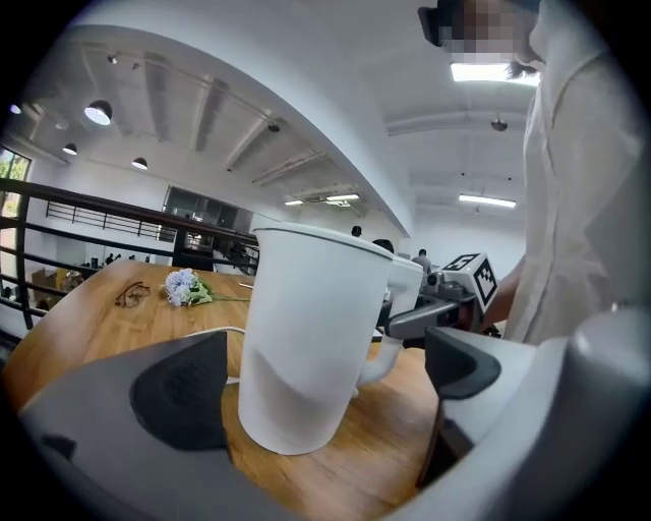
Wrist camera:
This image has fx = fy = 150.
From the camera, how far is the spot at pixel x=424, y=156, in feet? 7.8
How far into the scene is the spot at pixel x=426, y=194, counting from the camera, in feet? 11.7
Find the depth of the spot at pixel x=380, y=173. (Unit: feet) 7.2
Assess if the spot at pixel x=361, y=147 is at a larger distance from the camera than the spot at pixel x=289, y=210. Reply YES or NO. NO
